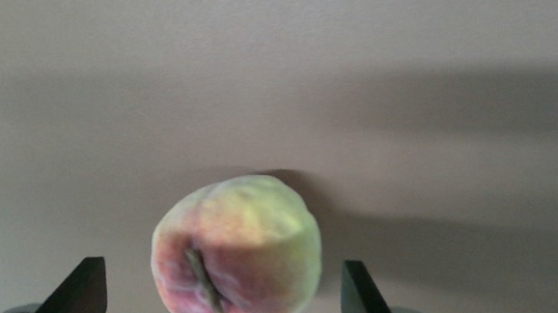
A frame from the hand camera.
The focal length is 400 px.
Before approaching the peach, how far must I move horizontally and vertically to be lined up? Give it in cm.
0.4 cm to the right and 0.2 cm up to line up with the peach.
